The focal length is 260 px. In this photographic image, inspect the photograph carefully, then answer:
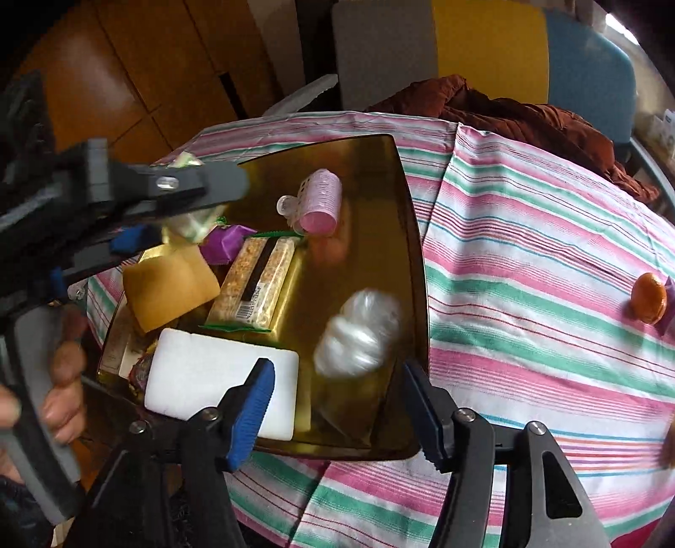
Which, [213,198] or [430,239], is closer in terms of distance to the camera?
[213,198]

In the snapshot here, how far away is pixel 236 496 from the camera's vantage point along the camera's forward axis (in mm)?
138

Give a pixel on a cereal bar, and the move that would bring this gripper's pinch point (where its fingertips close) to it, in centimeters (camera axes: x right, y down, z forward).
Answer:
(257, 283), offset (-6.3, -4.6, 6.9)

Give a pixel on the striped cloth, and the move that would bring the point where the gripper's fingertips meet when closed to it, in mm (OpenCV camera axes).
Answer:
(527, 253), offset (171, -74, 57)

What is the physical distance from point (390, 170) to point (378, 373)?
21.4 cm

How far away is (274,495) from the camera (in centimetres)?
13.4

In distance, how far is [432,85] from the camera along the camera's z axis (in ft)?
1.253

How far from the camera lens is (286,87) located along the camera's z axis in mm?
1069

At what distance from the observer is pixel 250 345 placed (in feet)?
0.513

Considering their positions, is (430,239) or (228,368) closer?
(228,368)

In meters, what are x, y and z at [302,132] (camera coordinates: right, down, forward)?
(-0.061, -0.286, 0.390)

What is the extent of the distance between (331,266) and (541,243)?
0.205 meters

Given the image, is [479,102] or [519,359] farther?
[479,102]

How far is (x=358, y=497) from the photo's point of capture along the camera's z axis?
0.126m

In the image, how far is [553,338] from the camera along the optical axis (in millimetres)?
145

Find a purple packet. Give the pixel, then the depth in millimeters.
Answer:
[226, 245], 227 millimeters

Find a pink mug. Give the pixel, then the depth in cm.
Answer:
(319, 202), 22.0 cm

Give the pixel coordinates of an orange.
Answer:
(649, 297)

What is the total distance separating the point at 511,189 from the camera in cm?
22.6

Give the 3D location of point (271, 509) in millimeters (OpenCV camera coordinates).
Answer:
(-45, 148, 129)

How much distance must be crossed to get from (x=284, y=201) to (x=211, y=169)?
17.5 centimetres

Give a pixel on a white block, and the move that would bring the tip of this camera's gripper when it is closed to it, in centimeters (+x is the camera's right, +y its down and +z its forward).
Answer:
[215, 375], offset (-7.3, 1.2, 0.9)

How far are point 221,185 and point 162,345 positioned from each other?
0.379 ft
